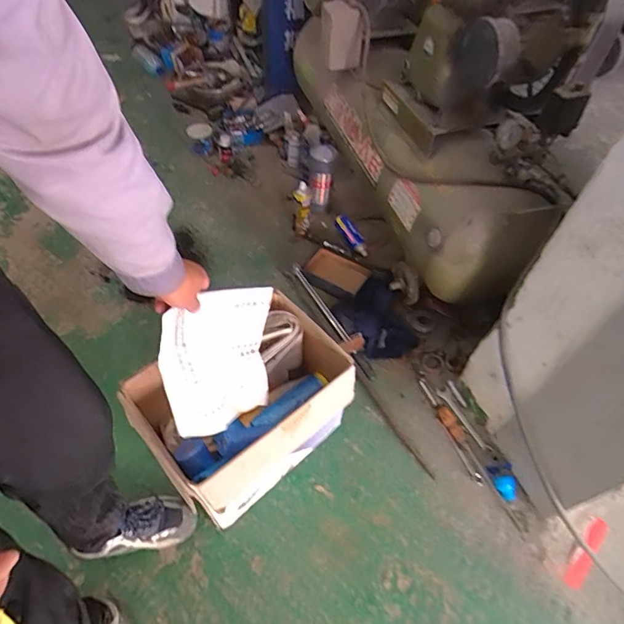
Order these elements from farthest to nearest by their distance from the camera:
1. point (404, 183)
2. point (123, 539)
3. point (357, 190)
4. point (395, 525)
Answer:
point (357, 190), point (404, 183), point (395, 525), point (123, 539)

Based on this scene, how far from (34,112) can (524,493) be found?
47.50 inches

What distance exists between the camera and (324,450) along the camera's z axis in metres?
1.13

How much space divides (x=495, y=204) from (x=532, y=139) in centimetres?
19.0

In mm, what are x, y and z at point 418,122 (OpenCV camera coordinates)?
(292, -520, 1181)

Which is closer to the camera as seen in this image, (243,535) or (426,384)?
(243,535)

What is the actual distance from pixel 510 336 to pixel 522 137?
465mm

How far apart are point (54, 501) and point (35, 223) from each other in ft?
4.00

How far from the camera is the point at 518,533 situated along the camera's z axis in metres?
1.03

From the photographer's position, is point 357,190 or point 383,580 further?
point 357,190

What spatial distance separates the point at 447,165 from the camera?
46.76 inches

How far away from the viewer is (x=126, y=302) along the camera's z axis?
1.40 m

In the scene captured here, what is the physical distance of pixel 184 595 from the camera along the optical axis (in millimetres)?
922

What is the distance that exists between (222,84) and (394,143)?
1305 millimetres

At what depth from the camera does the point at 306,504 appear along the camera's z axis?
1055 millimetres

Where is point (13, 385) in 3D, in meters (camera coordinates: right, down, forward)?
(-0.371, 0.091, 0.535)

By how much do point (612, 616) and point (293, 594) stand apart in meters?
0.70

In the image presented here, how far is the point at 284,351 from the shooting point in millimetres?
965

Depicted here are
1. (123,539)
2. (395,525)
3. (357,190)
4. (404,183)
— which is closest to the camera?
(123,539)

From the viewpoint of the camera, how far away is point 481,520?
1.05 meters

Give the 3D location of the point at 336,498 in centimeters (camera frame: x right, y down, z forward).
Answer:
(6.0, 46.4, 106.8)

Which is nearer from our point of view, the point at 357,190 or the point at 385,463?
the point at 385,463

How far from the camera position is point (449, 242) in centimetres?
105.6
